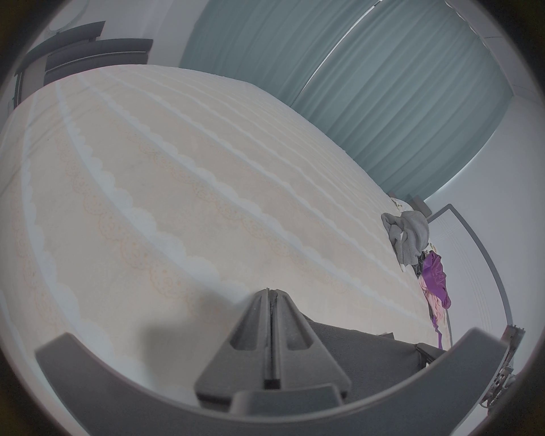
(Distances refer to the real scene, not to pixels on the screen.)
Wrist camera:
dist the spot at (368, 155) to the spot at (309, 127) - 0.869 m
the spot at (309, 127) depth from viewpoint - 0.732 m
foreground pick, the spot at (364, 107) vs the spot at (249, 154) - The spot at (249, 154)
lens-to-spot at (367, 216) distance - 0.344 m
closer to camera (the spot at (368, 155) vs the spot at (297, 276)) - The spot at (297, 276)
